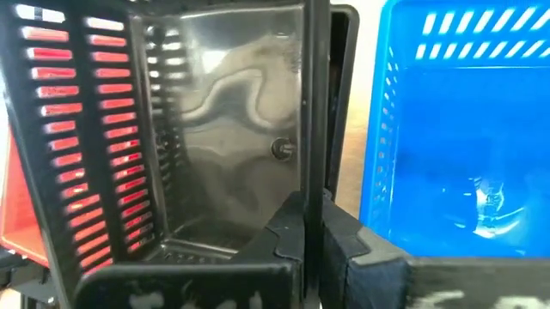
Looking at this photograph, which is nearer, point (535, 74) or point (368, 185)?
point (368, 185)

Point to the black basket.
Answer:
[198, 129]

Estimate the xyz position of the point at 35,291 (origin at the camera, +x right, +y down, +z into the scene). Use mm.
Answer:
(-415, 232, 472)

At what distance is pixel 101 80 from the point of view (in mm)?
147

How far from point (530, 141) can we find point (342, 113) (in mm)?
103

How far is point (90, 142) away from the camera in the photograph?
144 mm

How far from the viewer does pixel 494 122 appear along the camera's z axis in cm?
15.1

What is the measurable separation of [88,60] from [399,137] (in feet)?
0.575

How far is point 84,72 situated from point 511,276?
17.6 cm

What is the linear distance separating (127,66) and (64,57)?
0.030 meters

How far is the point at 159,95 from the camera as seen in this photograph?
16.1 cm

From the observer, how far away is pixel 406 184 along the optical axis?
0.542 ft

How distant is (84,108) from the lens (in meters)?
0.141

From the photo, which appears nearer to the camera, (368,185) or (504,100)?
(368,185)

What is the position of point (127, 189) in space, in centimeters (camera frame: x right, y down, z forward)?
(-8.8, 1.9, 16.1)

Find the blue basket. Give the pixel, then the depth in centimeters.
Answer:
(464, 137), 15.6 centimeters

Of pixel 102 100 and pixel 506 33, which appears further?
pixel 102 100

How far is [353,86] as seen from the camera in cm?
17.7

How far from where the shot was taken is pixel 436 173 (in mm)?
160
